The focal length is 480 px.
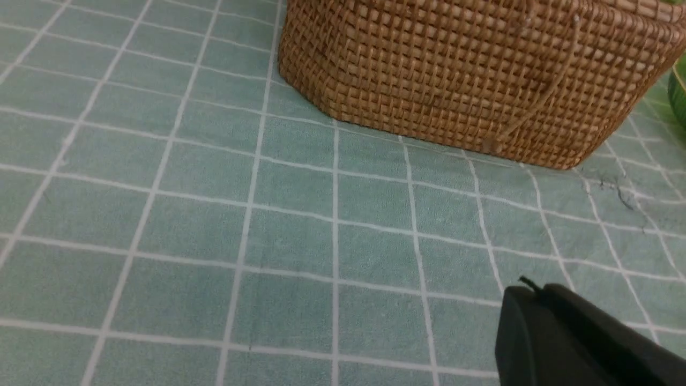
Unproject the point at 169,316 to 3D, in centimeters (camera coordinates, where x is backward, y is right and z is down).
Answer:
(-20.6, -7.5, 5.0)

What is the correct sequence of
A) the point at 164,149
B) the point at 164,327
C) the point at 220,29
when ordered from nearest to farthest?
the point at 164,327 → the point at 164,149 → the point at 220,29

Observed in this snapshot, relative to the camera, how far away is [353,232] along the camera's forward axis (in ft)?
0.90

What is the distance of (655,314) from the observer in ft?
1.00

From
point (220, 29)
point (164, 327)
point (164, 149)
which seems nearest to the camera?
point (164, 327)

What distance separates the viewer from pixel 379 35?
0.29 metres

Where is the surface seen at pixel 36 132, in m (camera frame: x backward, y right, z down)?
(-0.256, -0.163, -0.035)

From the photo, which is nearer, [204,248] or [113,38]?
[204,248]

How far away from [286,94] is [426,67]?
4.09 inches

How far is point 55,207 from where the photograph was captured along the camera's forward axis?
0.23 m

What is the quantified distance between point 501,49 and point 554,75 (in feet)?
0.13

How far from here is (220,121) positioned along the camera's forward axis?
307mm

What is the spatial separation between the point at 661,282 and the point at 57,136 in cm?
38.5

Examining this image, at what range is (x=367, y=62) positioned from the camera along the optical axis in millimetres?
301

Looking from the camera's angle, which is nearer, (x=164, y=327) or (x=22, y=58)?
(x=164, y=327)

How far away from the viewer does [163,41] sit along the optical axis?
35.0 centimetres

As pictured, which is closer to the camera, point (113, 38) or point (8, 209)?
point (8, 209)

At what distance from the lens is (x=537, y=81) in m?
0.31

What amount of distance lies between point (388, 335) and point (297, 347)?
4.6 cm

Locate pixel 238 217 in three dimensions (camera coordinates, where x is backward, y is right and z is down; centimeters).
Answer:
(-25.6, -5.7, 1.0)

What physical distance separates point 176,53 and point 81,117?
0.311 feet

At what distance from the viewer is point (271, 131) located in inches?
12.41

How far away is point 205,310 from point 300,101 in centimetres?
18.2
